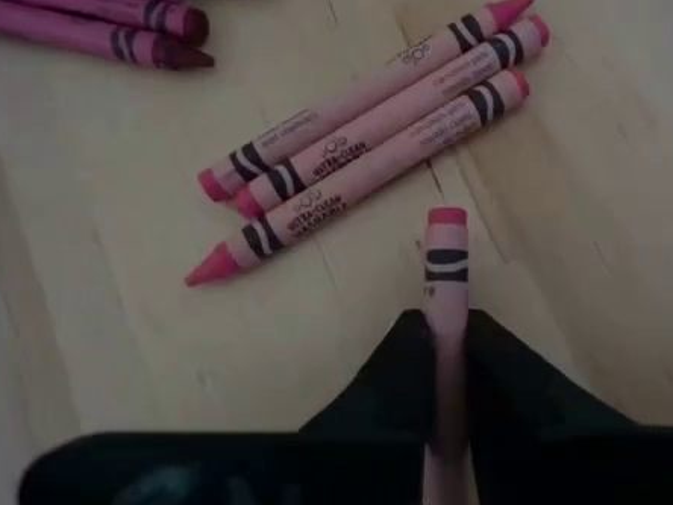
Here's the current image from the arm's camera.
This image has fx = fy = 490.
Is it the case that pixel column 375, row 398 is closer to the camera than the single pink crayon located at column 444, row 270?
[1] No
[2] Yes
[2] Yes
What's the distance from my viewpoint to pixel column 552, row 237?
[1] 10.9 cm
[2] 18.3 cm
[1] 10.9 cm
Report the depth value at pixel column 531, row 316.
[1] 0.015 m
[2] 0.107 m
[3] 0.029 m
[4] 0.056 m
[2] 0.107 m
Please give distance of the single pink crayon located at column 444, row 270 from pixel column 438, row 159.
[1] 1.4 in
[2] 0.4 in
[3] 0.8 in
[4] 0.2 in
[1] 1.4 in
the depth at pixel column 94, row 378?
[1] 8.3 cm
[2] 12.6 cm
[2] 12.6 cm
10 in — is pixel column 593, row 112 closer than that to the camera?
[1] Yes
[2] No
[1] Yes
